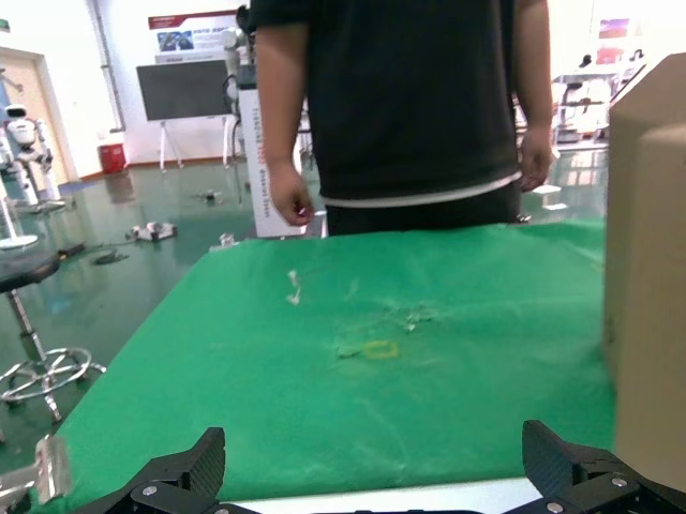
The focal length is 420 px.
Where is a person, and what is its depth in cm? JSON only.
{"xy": [407, 107], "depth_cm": 75.5}
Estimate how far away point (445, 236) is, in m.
0.820
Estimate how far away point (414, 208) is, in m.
0.849
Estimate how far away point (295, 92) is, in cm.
78.0
